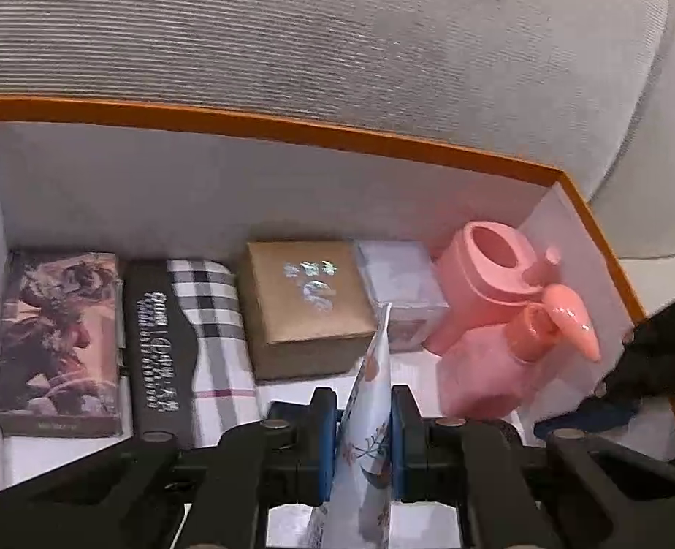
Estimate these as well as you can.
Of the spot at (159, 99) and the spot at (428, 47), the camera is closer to the spot at (159, 99).
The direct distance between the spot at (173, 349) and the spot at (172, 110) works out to 0.105 m.
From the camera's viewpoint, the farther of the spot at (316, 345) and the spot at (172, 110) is the spot at (316, 345).
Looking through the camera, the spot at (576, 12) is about 0.274 m away.
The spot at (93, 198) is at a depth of 0.216 m.
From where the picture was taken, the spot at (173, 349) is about 0.233 m away.
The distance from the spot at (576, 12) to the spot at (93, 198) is 0.284 m.
